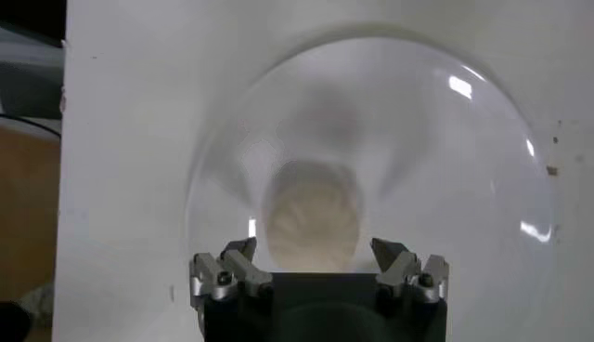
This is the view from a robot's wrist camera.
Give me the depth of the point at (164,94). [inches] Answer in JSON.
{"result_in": 10.1}
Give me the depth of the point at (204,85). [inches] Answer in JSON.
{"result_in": 10.3}
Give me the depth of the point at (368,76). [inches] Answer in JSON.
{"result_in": 10.3}
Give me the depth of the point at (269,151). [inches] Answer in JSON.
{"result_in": 10.2}
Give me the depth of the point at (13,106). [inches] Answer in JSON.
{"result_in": 29.4}
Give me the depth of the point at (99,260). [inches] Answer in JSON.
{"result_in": 10.2}
